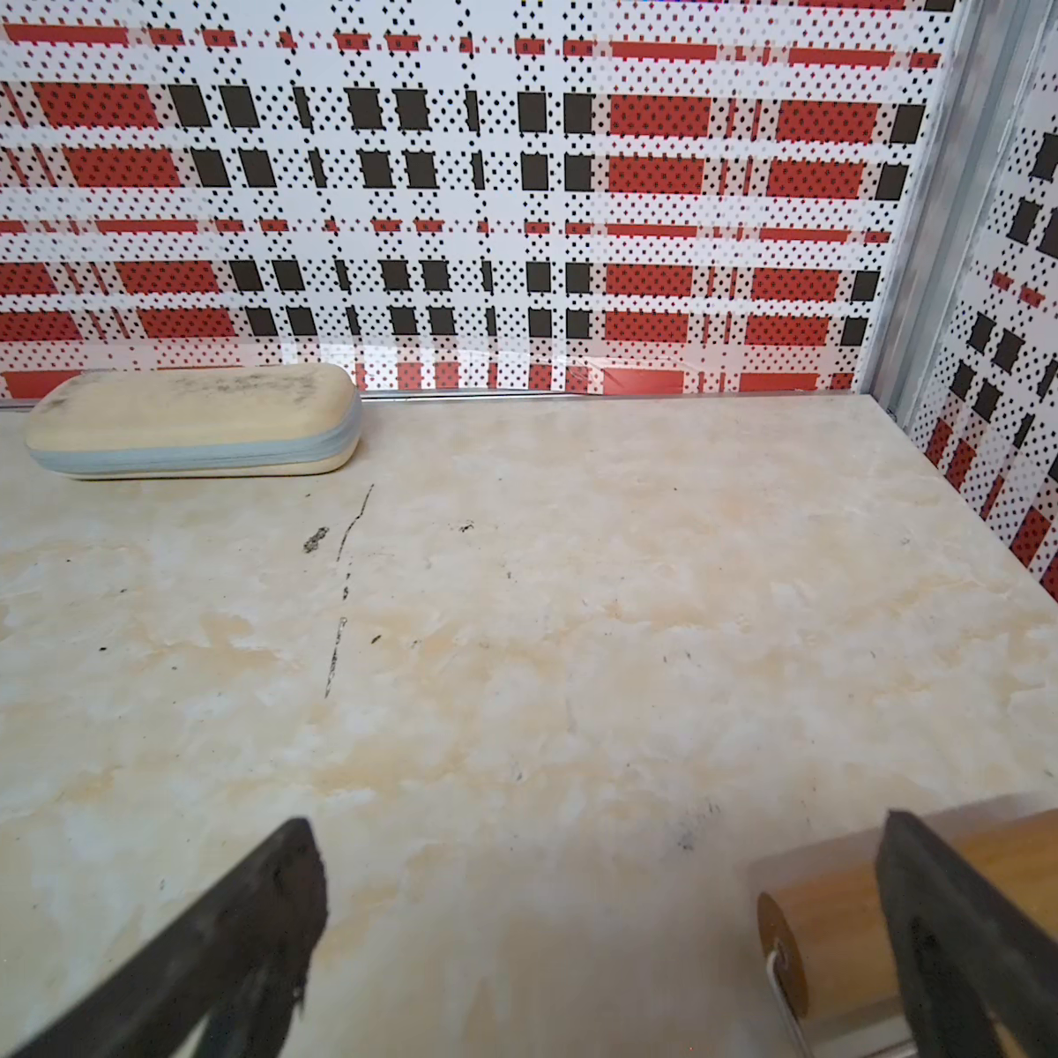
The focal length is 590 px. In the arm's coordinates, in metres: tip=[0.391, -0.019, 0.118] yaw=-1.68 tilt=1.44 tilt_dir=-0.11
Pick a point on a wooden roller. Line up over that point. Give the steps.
Wooden roller: pixel (1054, 872)
Spot straight below the gripper: below the image
Gap right in the image: about 0.132 m
Gap up in the image: about 0.039 m
Image right, in the arm's axes = (cos(yaw), sin(yaw)) = (cos(-1.68), sin(-1.68)) = (-0.109, -0.994)
Image up, in the arm's axes = (-sin(yaw), cos(yaw)) = (0.994, -0.109)
Move = gap right * image right + gap up * image up = 0.132 * (-0.109, -0.994) + 0.039 * (0.994, -0.109) = (0.024, -0.135) m
Target = tip + move = (0.391, -0.019) + (0.024, -0.135) = (0.415, -0.154) m
Length of the move = sqrt(0.024^2 + (-0.135)^2) = 0.137 m
Already lined up (within 0.02 m)? 0.137 >= 0.02, so no
